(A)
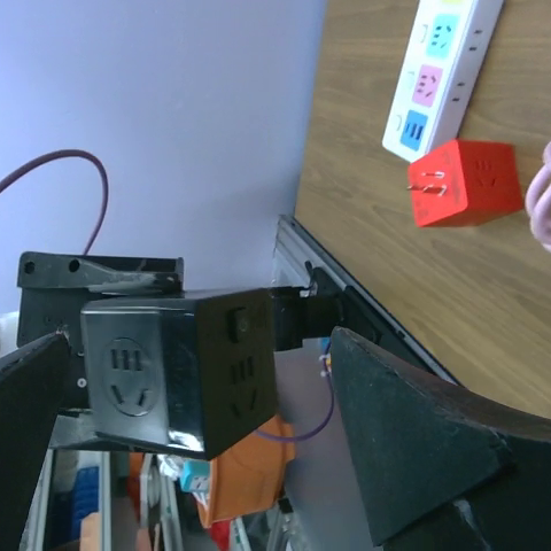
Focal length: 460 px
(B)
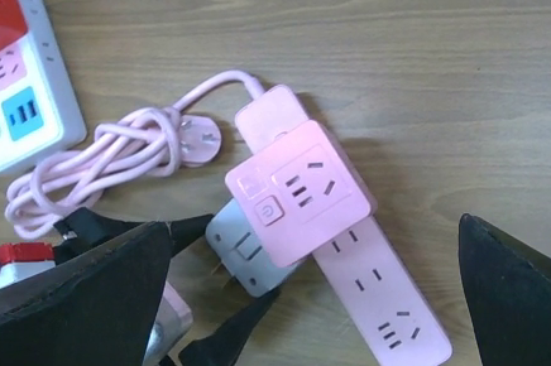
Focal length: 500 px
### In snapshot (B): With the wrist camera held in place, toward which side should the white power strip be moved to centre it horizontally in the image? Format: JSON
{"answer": "right"}

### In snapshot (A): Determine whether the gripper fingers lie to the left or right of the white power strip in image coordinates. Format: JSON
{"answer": "left"}

